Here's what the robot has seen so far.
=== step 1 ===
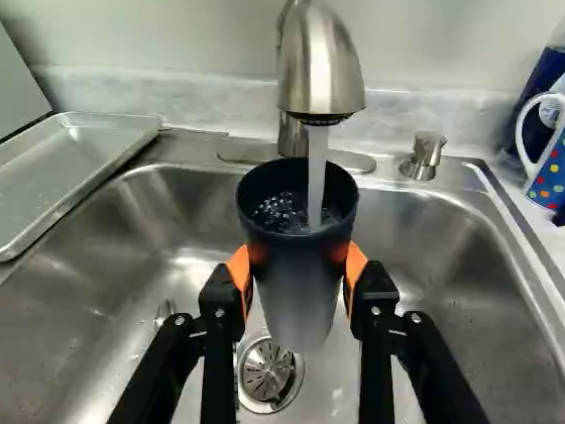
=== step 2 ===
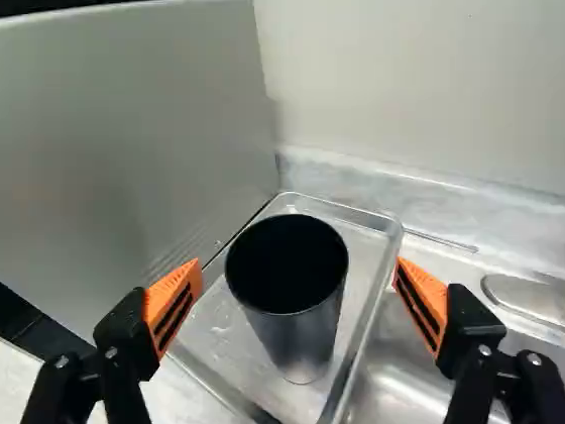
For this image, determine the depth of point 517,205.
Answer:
12.1 inches.
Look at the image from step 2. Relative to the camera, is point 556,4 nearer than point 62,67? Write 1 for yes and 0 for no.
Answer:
0
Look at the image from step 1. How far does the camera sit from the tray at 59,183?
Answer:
14.9 inches.
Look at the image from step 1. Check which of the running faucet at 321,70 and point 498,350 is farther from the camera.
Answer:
Point 498,350.
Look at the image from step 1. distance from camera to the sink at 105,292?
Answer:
14.8 inches.
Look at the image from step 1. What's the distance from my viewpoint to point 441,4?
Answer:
12.1 inches.
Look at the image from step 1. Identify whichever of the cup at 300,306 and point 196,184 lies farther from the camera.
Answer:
Point 196,184.
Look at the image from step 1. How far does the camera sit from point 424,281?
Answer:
15.2 inches.
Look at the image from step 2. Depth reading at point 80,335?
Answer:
9.1 inches.
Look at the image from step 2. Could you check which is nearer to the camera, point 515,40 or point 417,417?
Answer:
Point 515,40.
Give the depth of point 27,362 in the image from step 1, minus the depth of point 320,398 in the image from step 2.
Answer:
1.4 inches.
